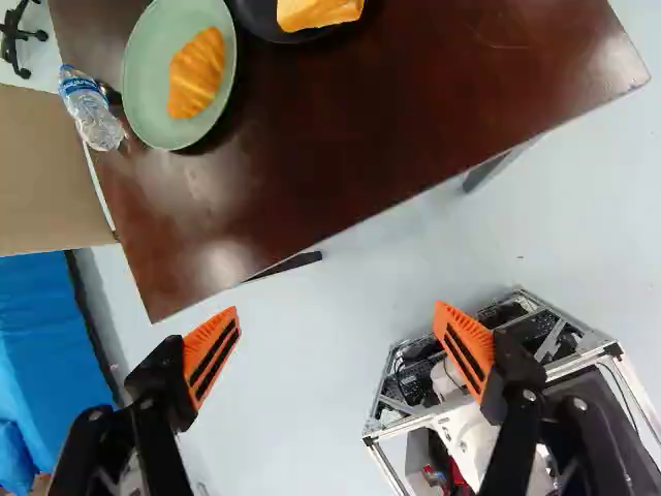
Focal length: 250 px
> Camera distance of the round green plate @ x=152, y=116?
42.0 cm
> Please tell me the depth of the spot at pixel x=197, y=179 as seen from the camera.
41.1 cm
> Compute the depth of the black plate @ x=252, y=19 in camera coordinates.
33.7 cm
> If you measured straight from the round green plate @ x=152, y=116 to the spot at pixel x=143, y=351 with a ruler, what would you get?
181.0 cm
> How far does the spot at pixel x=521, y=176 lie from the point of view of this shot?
85.2 cm
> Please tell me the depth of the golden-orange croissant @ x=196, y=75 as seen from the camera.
34.8 cm
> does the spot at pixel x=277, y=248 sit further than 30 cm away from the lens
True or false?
True
